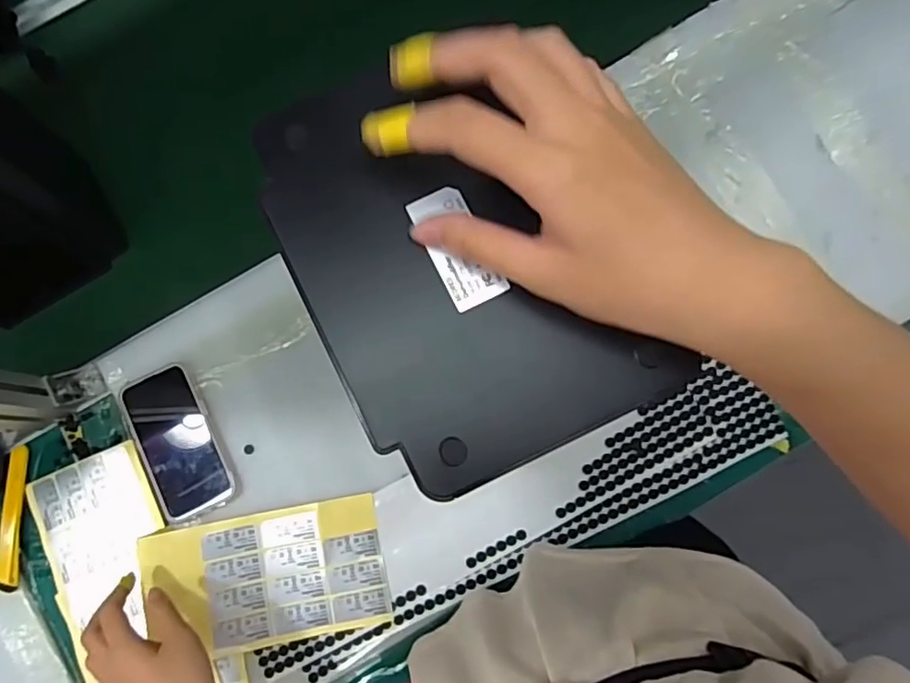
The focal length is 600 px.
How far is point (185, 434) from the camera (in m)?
0.59
